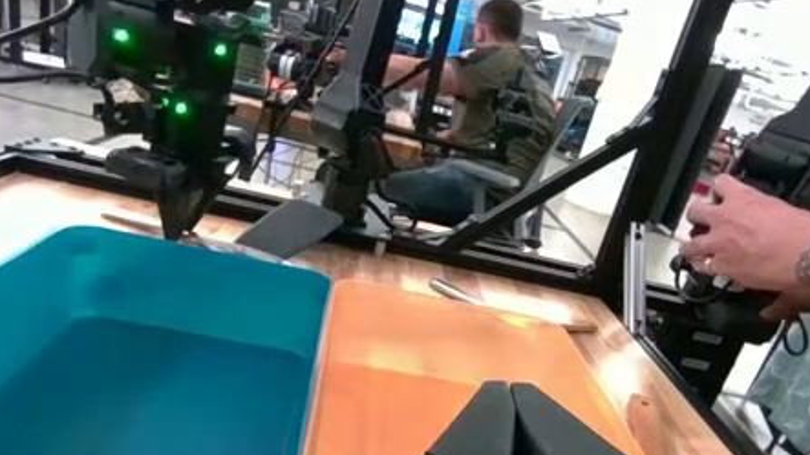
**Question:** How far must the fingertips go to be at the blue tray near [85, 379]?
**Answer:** 37.2 centimeters.

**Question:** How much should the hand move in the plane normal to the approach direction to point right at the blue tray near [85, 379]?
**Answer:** Left 25.3 centimeters / down 11.3 centimeters.

